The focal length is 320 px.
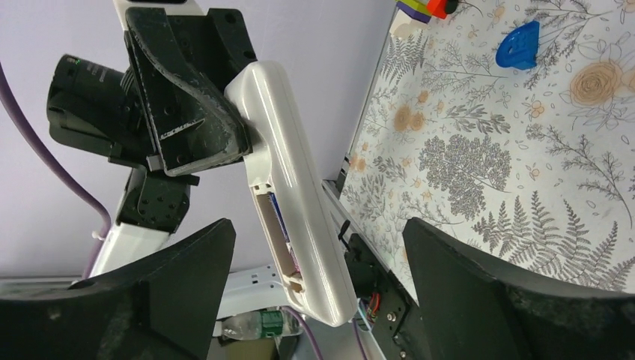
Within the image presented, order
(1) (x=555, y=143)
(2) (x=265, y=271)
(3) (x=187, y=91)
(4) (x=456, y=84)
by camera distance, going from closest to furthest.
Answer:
(3) (x=187, y=91), (1) (x=555, y=143), (4) (x=456, y=84), (2) (x=265, y=271)

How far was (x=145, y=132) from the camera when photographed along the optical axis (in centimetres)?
27.9

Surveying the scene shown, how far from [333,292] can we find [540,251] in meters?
0.28

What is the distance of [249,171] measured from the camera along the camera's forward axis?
16.6cm

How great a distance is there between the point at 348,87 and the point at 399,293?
1.475 ft

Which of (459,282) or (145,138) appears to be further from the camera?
(145,138)

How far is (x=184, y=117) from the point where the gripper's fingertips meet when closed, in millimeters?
108

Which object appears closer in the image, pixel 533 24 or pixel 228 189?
pixel 533 24

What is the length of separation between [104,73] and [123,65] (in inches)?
15.24

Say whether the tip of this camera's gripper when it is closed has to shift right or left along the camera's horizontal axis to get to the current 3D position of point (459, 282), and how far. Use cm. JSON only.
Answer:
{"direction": "right", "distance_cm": 3.9}

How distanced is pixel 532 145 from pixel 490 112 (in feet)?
0.23

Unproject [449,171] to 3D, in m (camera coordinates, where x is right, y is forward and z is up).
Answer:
(0.176, 0.442, 0.017)

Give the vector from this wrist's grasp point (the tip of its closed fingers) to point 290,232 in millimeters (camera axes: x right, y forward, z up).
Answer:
(-13, 1, -5)

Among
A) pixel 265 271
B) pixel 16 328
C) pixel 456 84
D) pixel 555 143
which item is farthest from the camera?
pixel 265 271

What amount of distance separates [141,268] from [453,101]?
1.472ft

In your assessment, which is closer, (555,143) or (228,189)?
(555,143)

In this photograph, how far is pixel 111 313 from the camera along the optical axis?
0.205 ft

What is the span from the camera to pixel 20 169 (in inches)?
23.43

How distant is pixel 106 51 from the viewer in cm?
55.3

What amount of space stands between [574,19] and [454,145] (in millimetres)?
177

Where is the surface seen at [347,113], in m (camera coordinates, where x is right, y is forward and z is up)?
(0.062, 0.754, 0.163)

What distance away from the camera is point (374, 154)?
0.62 metres

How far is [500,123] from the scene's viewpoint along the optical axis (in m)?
0.38

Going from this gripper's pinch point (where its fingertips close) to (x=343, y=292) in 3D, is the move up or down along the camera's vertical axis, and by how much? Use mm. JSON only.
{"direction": "down", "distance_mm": 32}

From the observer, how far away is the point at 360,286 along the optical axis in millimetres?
539

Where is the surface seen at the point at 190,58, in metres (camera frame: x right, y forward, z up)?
(-0.084, 0.208, 0.081)

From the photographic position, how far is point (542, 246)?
320mm
